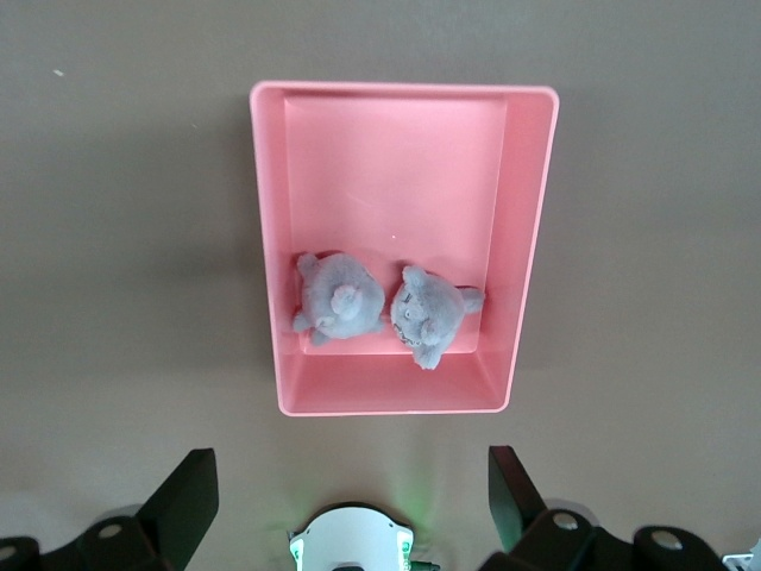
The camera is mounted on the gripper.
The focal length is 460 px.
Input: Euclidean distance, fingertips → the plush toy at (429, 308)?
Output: 31.1 cm
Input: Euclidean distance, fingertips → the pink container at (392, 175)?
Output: 35.9 cm
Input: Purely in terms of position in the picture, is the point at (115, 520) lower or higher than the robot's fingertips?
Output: lower
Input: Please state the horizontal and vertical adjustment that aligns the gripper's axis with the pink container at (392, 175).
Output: right by 2.4 cm, up by 13.8 cm
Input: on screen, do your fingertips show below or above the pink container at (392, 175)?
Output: below
